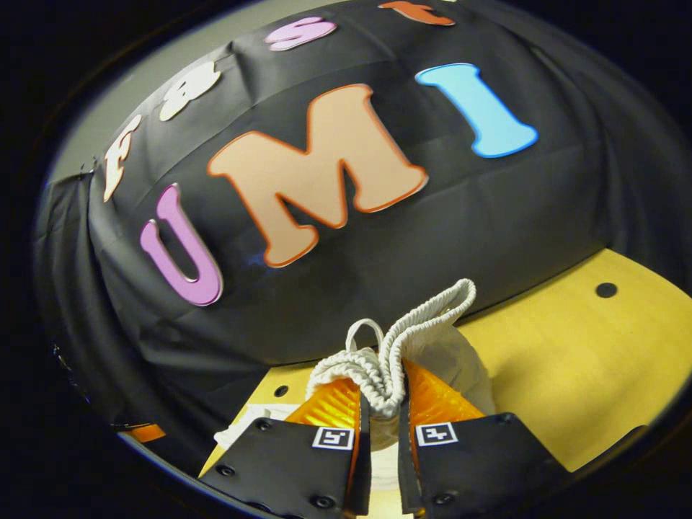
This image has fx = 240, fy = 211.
[request] How far back from the lens is the point at 199,304? Give it in mm. Digits only.
[reply] 525
[request] please estimate depth for the point at 562,303
Give it in mm. Digits only.
[reply] 305
[request] Report the depth value at the point at 417,261. Give it in mm. Digits only.
[reply] 448
[request] 740 millimeters: is the point at 503,210 farther than that from the camera?
[reply] Nope
[request] What's the z-distance of the point at 477,143 from the camera? Give it in mm. Digits only.
[reply] 353
